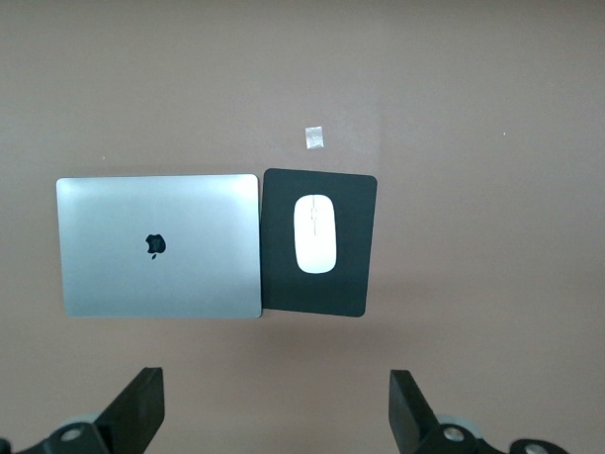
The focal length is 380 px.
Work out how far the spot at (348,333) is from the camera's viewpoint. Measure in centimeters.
56.6 cm

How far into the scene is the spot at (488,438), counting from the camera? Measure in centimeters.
56.6 cm

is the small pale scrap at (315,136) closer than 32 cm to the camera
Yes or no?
no

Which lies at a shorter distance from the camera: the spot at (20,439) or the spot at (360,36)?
the spot at (360,36)

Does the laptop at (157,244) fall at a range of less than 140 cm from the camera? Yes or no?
yes

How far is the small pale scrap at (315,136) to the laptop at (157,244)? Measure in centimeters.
27.8 cm

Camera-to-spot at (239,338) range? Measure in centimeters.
57.6 cm

